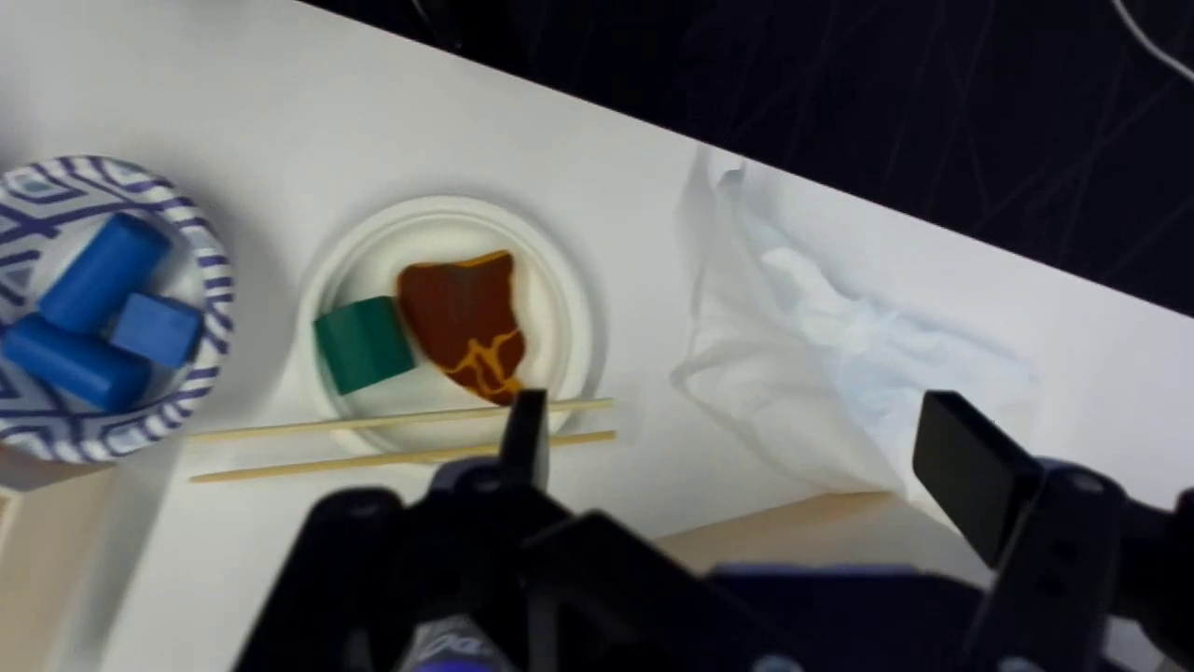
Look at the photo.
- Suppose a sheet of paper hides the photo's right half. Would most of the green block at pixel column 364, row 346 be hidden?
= no
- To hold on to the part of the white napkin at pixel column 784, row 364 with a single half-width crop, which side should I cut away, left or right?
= left
